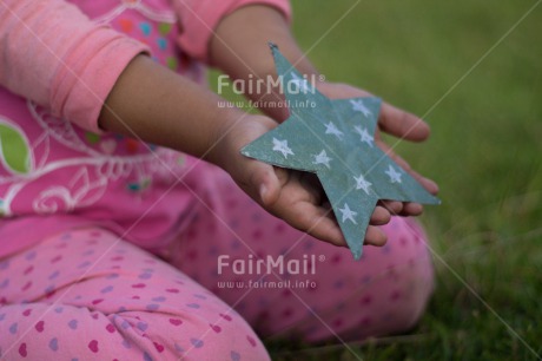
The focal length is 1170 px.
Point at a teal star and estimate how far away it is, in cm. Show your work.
Position in the image: (336, 153)
Endpoints: (270, 45), (428, 203)
Span in the image = √((428 - 270)² + (203 - 45)²) = 223 px
Actual span ≈ 12.5 cm
Distance = focal length · actual span / span in the image = 1170 · 12.5 / 223 = 65.6 cm
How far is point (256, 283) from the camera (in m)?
0.780
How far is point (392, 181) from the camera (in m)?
0.677
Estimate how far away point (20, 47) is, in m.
0.685
